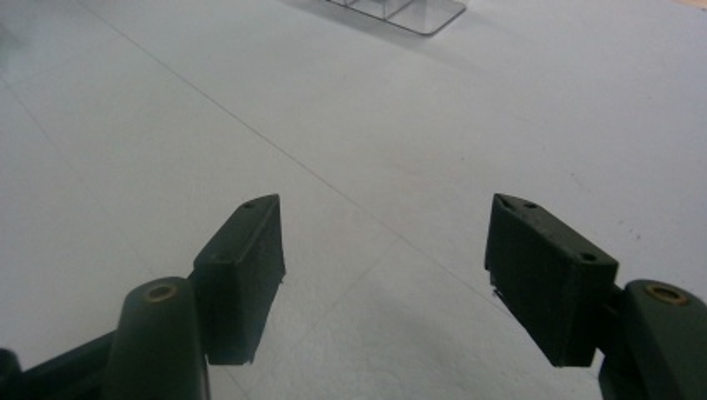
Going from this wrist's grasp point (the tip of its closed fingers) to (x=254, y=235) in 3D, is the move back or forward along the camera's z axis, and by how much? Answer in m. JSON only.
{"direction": "back", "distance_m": 0.034}

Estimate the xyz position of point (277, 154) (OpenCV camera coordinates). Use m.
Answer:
(-0.044, -0.027, 0.212)

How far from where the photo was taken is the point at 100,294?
0.17 metres

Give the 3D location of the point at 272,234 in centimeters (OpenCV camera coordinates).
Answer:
(-2.0, 0.9, 9.0)

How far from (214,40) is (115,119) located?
10.1cm

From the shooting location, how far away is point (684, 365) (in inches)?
1.93

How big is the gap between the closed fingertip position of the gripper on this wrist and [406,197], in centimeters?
7.8

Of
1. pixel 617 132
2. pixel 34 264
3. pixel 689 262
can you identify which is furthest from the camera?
pixel 617 132

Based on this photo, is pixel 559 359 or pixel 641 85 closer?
pixel 559 359

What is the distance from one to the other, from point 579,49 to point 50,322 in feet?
1.14

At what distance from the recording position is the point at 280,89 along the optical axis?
9.78 inches

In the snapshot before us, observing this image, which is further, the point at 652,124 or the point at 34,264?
the point at 652,124

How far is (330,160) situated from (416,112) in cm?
6.3

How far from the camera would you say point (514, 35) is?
0.27m

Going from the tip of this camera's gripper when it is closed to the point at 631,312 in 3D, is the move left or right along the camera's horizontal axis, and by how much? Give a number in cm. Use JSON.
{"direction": "right", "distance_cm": 3.9}

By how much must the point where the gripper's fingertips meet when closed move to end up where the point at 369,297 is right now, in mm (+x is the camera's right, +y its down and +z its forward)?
(-2, 36, 46)

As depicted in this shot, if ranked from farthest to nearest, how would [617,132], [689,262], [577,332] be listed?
[617,132]
[689,262]
[577,332]

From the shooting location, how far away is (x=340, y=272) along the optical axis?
166mm

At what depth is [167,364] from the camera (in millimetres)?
51

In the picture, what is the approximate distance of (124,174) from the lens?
21.2 cm

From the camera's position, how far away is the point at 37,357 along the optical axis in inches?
5.96

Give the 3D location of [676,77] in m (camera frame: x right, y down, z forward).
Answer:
(0.205, -0.077, 0.228)

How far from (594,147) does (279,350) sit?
194 millimetres

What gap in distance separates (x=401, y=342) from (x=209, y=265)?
10.2 centimetres

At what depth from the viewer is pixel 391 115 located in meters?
0.22

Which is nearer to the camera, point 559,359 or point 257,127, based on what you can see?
point 559,359

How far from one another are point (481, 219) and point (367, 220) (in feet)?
0.18
